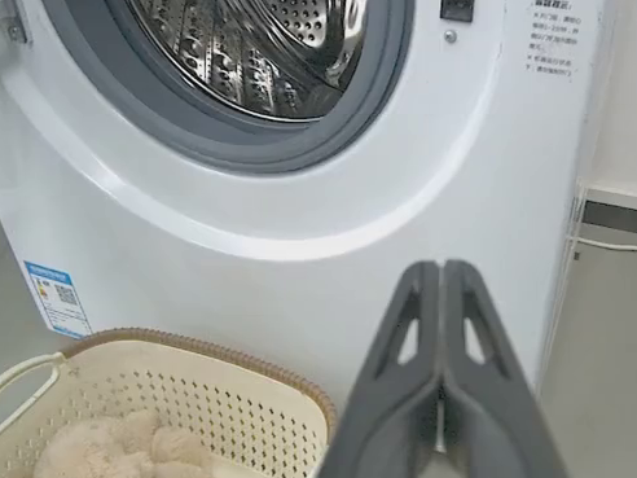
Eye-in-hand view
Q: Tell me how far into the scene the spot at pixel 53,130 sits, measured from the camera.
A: Approximately 25.6 inches.
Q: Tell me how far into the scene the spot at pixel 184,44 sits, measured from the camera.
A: Approximately 27.3 inches.
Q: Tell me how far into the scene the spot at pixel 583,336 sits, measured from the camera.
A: Approximately 31.7 inches.
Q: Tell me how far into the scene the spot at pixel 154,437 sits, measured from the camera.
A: Approximately 25.1 inches.
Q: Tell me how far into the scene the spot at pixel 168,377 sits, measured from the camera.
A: Approximately 26.3 inches.
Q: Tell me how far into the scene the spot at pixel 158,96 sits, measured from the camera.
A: Approximately 24.1 inches.
